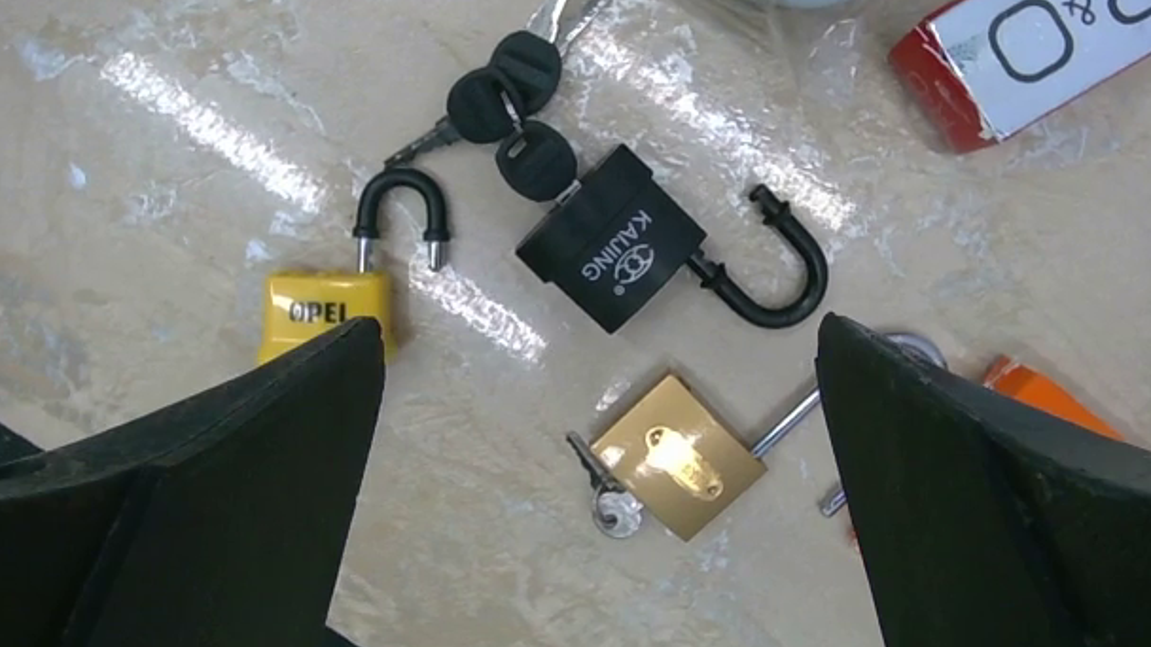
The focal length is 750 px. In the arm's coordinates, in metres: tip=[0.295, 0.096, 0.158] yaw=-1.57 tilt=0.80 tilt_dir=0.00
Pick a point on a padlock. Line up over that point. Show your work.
Padlock: pixel (301, 303)
Going straight down, the gripper lands at: (600, 264)
Offset right in the picture ≈ -0.109 m
Offset up in the picture ≈ -0.015 m
Picture right, in the arm's axes = (cos(yaw), sin(yaw)) = (cos(-1.57), sin(-1.57)) = (0.001, -1.000)
Picture up, in the arm's axes = (-sin(yaw), cos(yaw)) = (1.000, 0.001)
Move = offset right × picture right + offset up × picture up = -0.109 × (0.001, -1.000) + (-0.015) × (1.000, 0.001) = (-0.015, 0.109) m
New position = tip + move = (0.295, 0.096) + (-0.015, 0.109) = (0.280, 0.205) m
Distance to move = √((-0.015)² + 0.109²) = 0.110 m
Lined up to begin with (within 0.02 m)? 0.110 ≥ 0.02, so no
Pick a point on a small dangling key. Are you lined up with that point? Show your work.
Small dangling key: pixel (538, 163)
Going straight down, the gripper lands at: (600, 264)
Offset right in the picture ≈ -0.022 m
Offset up in the picture ≈ 0.037 m
Picture right, in the arm's axes = (cos(yaw), sin(yaw)) = (cos(-1.57), sin(-1.57)) = (0.001, -1.000)
Picture up, in the arm's axes = (-sin(yaw), cos(yaw)) = (1.000, 0.001)
Move = offset right × picture right + offset up × picture up = -0.022 × (0.001, -1.000) + 0.037 × (1.000, 0.001) = (0.037, 0.022) m
New position = tip + move = (0.295, 0.096) + (0.037, 0.022) = (0.332, 0.118) m
Distance to move = √(0.037² + 0.022²) = 0.043 m
Lined up (within 0.02 m)? 0.043 ≥ 0.02, so no
